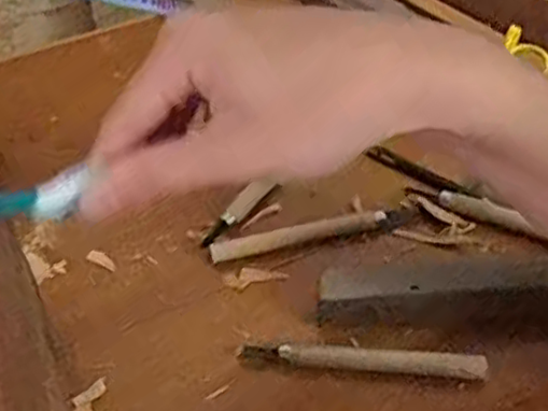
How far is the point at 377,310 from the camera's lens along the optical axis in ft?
1.280

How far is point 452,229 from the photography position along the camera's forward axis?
0.435m

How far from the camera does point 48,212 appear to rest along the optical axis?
0.270m

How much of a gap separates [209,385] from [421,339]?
11.2 centimetres

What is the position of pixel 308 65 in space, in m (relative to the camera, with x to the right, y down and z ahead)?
(0.012, -0.049, 0.256)

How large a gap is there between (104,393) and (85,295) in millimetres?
65

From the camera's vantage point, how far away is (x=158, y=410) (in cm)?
37.2

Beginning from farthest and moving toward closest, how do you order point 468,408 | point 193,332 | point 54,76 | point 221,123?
point 54,76
point 193,332
point 468,408
point 221,123

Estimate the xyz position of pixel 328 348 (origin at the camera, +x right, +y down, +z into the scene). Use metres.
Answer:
(0.029, 0.074, 0.384)

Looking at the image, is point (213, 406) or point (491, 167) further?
point (213, 406)

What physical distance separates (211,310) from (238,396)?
2.18 inches

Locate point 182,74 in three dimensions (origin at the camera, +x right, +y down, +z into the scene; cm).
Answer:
(-3.3, -4.7, 26.4)

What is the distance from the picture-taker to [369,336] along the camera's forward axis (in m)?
0.390

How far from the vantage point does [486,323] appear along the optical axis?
37.4 cm

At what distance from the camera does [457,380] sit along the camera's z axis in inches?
14.49

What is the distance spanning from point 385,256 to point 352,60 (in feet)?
0.627

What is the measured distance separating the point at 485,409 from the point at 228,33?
0.734ft

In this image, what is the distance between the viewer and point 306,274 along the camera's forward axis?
0.419 metres

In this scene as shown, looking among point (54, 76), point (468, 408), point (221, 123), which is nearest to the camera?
point (221, 123)

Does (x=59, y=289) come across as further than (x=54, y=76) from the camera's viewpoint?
No

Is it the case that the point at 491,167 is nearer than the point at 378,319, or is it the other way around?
the point at 491,167

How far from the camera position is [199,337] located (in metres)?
0.399

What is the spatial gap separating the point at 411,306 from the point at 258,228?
0.115 metres
